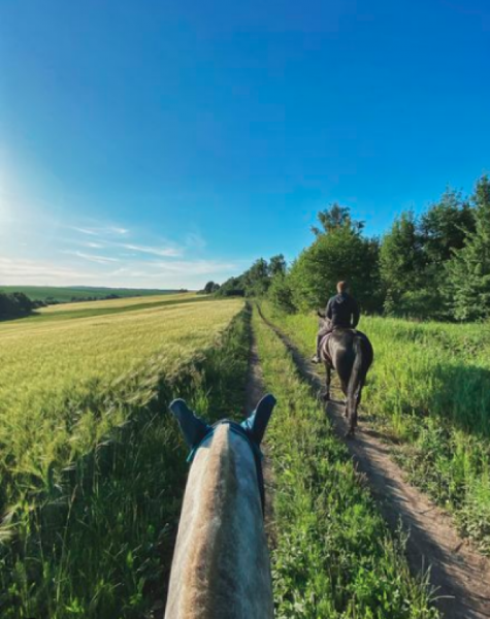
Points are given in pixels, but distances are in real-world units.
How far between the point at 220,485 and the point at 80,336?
1741 cm

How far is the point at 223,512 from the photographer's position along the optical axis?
94cm

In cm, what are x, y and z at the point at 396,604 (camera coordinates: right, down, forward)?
(123, 240, 221)

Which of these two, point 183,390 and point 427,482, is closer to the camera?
point 427,482

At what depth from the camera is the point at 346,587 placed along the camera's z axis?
2346mm

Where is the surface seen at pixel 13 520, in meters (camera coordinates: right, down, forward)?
(-2.28, 2.08, 2.68)

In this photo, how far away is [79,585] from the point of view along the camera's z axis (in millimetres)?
2318

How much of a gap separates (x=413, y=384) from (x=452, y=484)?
262 centimetres

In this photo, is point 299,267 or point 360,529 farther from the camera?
point 299,267

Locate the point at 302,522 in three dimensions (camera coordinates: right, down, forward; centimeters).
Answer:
(63, 231, 295)

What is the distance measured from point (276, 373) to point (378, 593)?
6.23m

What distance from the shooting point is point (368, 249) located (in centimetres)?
2000

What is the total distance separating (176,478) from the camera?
3.85 m

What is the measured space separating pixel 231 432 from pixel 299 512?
2.48 m

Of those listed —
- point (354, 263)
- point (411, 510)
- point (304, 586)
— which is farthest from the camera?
point (354, 263)

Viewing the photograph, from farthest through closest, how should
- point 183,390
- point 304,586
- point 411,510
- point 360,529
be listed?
point 183,390 → point 411,510 → point 360,529 → point 304,586

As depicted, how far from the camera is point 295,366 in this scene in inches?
358

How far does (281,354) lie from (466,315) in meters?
14.1

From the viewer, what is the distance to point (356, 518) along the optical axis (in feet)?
9.70

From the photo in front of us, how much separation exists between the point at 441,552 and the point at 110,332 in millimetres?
17499

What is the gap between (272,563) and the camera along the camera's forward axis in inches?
109

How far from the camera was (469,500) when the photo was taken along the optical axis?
3.37 metres

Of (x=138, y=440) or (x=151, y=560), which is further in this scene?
(x=138, y=440)
